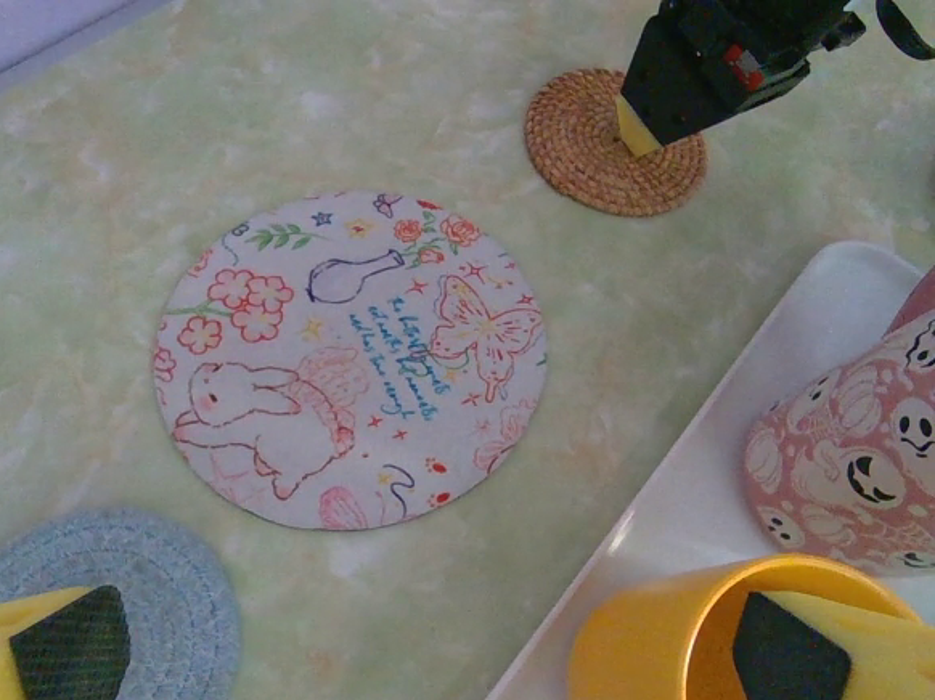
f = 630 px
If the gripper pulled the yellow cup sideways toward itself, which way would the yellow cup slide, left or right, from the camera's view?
left
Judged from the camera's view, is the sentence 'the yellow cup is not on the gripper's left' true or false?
true
